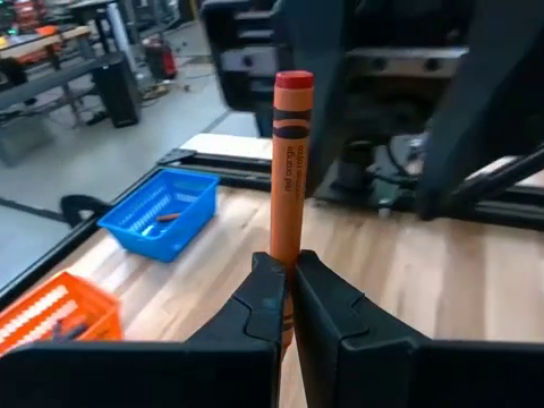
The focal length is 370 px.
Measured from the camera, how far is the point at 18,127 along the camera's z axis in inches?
133.68

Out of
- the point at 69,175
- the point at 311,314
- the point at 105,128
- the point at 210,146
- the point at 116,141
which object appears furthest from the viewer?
the point at 105,128

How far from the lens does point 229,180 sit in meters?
0.641

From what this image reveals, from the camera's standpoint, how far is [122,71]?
3318mm

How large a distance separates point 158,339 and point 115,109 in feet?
11.596

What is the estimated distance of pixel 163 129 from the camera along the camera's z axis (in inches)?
131.37

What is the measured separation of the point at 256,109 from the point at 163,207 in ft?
1.455

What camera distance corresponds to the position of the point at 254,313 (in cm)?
6.7

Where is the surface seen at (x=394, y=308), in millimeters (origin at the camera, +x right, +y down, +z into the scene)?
(130, 112, 395)

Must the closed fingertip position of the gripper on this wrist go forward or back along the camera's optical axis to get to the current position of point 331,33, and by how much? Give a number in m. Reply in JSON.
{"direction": "forward", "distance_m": 0.019}

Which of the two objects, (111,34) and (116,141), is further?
(111,34)

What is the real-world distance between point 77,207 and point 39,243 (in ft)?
6.125

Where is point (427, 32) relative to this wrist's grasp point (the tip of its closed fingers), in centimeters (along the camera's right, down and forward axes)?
(5.3, -8.3, 2.8)

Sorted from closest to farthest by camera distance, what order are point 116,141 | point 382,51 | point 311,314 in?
1. point 311,314
2. point 382,51
3. point 116,141

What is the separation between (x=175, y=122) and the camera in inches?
135.11

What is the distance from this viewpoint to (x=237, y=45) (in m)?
0.171

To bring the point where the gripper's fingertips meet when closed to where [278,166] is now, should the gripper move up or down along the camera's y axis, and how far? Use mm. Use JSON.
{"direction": "up", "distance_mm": 29}

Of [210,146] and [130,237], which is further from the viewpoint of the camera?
[210,146]

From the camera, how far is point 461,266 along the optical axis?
43.2cm

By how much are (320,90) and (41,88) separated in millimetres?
3841

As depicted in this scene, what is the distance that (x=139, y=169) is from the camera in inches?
108.04

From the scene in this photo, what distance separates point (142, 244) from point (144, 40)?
485.0 cm

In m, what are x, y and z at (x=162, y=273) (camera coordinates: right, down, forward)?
(-0.146, 0.093, 0.483)

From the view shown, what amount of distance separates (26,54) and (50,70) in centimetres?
24.0

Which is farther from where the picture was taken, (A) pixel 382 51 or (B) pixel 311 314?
(A) pixel 382 51

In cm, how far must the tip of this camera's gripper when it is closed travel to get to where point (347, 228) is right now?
41.5

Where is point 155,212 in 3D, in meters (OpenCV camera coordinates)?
(-0.188, 0.014, 0.585)
